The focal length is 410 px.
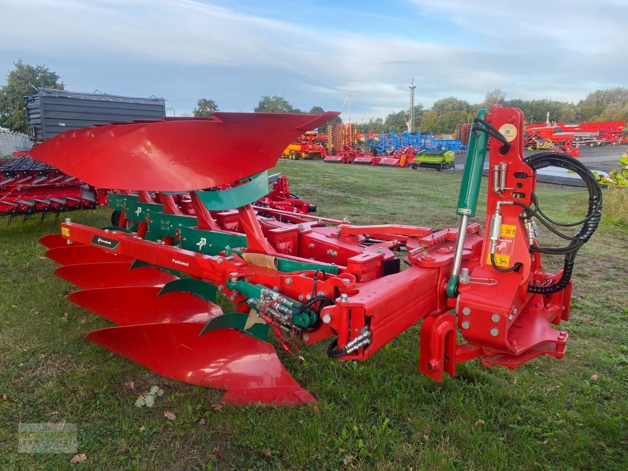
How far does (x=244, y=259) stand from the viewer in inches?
117

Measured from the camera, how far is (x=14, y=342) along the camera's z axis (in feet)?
12.0

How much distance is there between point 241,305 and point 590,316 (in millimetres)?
3608

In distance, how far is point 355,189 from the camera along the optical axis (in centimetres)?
1402

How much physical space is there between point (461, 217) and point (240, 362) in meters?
1.88

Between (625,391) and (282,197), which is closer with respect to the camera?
(625,391)

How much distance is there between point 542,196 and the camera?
42.1 feet

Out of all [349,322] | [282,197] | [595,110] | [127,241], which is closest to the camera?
[349,322]

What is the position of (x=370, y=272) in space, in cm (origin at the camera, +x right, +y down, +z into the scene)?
(36, 24, 262)

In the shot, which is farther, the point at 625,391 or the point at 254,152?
the point at 625,391

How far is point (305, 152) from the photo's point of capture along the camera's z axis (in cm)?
3045

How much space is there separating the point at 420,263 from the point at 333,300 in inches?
25.4

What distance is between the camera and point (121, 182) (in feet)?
7.89

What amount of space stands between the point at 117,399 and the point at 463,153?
31838mm

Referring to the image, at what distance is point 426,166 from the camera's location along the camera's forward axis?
22.5 metres

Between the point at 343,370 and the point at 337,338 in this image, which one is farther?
the point at 343,370

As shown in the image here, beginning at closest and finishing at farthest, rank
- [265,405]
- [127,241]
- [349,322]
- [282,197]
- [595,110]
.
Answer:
[349,322]
[265,405]
[127,241]
[282,197]
[595,110]

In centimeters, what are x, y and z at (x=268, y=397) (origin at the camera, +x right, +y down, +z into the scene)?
(-32, 115, 290)

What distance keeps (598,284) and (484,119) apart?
13.0 feet

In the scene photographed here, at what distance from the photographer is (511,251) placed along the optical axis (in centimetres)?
241

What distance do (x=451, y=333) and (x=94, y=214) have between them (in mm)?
8744

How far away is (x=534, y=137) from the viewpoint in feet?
93.6

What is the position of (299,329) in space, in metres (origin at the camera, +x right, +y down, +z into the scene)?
(-0.09, 0.57, 2.47)
